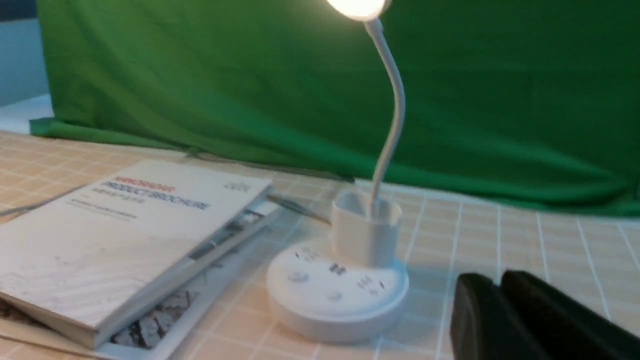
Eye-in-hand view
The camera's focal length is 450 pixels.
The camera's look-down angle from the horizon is 25°.
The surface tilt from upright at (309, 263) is 87°.
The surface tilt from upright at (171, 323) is 88°.
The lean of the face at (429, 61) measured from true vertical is 1°.
